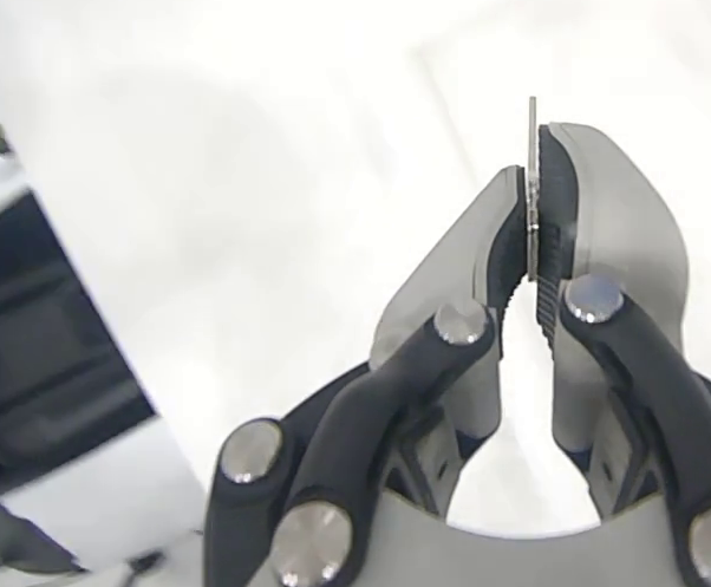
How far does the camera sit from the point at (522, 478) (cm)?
approximately 28.2 cm

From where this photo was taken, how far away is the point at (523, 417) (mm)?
approximately 272 mm

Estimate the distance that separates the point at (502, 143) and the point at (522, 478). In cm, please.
approximately 16.0 cm

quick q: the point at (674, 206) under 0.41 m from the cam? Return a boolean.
true

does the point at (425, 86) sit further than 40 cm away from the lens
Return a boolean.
false

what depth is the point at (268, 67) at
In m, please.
approximately 0.285 m

